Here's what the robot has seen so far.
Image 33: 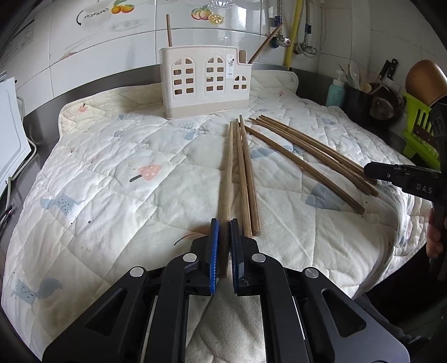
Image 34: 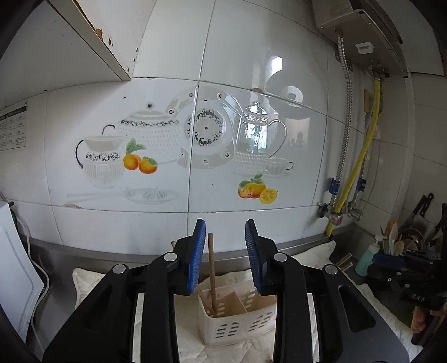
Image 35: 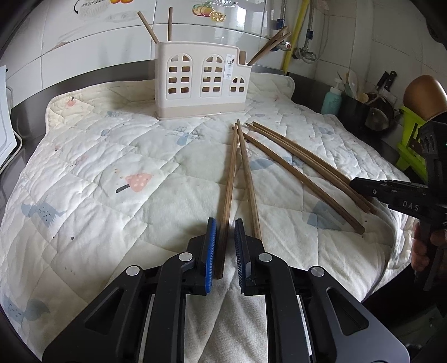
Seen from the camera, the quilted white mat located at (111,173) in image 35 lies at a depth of 156 mm.
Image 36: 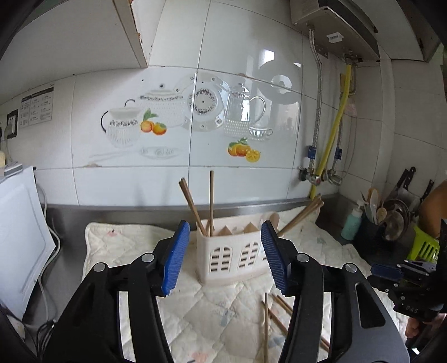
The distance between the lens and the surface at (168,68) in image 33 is 247 mm.
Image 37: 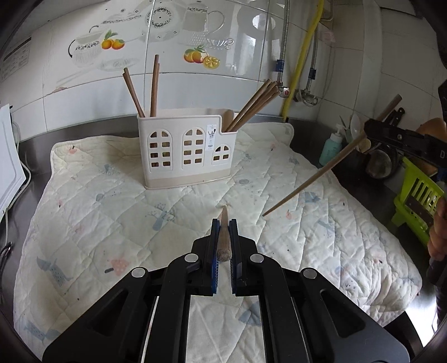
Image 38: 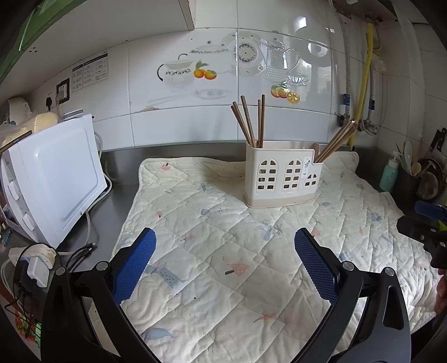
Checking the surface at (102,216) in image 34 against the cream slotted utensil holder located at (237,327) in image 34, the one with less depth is the cream slotted utensil holder located at (237,327) in image 34.
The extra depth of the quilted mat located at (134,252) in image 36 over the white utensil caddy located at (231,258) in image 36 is 64 mm.
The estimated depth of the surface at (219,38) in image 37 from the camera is 349 mm.
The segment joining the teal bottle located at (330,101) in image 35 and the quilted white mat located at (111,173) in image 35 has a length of 658 mm.
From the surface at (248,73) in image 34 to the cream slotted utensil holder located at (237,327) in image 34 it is 462 mm.
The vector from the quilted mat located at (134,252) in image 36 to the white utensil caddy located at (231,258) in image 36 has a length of 265 mm.
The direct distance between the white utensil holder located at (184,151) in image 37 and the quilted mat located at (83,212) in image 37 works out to 227 mm.
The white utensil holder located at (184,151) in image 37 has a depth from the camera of 305 mm.
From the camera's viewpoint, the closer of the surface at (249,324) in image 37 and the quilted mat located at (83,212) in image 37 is the surface at (249,324) in image 37.
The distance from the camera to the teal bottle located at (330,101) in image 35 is 483 mm.
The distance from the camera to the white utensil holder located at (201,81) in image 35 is 268 mm.
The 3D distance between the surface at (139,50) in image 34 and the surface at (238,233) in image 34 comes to 436 mm.
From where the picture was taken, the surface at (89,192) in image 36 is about 357 mm away.
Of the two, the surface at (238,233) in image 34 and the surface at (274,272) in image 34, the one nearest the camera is the surface at (274,272) in image 34.
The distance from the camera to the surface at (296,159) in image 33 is 198 mm.
